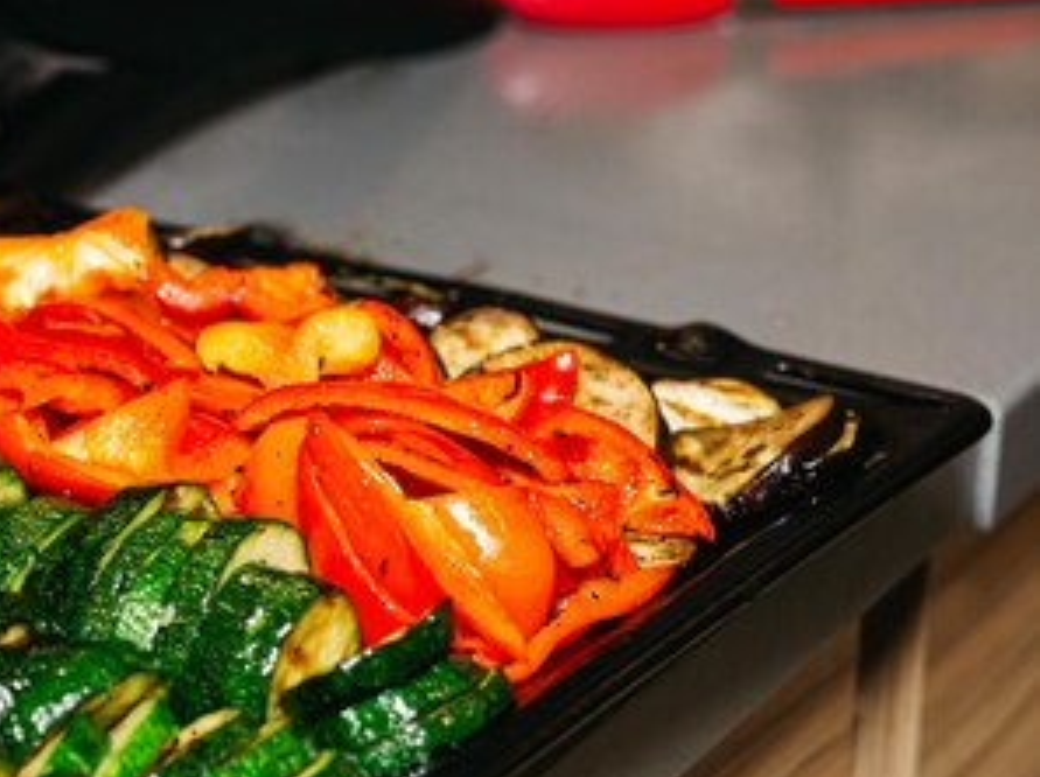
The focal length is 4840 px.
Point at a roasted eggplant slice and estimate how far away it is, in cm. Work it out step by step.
Position in the image: (765, 456)
Opposite edges: (684, 484), (856, 425)
Span in the image = √((856 − 684)² + (484 − 425)²) = 182 px
Actual span ≈ 5.0 cm
Depth = focal length × actual span / span in the image = 4840 × 5.0 / 182 = 133.0 cm
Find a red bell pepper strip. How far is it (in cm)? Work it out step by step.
Position in the image: (407, 407)
Opposite edges: (250, 404), (565, 463)
Span in the image = √((565 − 250)² + (463 − 404)²) = 320 px
Actual span ≈ 8.6 cm
Depth = focal length × actual span / span in the image = 4840 × 8.6 / 320 = 130.1 cm
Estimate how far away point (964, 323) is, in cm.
158.9
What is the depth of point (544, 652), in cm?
125.0
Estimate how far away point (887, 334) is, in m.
1.58
